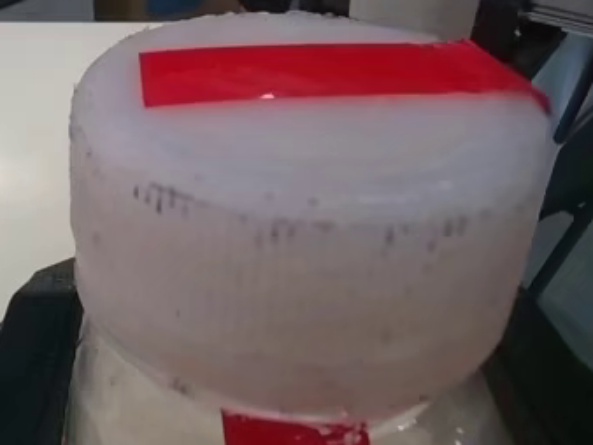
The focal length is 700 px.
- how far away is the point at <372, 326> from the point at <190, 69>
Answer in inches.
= 1.1
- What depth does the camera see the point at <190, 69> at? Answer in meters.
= 0.061
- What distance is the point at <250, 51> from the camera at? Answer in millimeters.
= 65
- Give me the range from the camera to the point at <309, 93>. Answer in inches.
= 2.4
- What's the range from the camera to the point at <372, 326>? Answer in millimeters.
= 56
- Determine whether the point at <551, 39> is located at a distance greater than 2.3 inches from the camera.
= Yes
